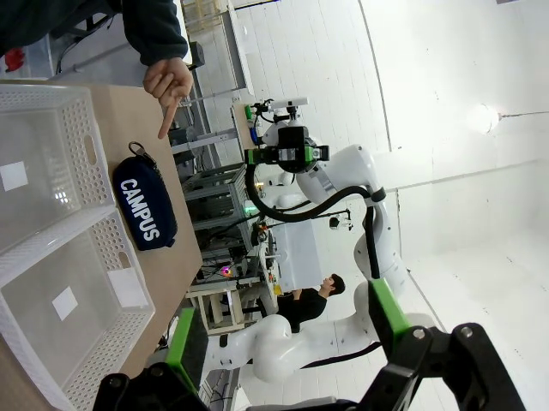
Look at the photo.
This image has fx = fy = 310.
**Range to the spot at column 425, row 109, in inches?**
123.5in

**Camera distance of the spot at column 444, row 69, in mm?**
2930mm

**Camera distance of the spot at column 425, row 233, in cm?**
366.0cm

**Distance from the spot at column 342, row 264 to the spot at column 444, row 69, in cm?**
273.8cm

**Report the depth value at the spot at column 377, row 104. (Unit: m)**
3.197m

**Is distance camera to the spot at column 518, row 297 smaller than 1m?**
No

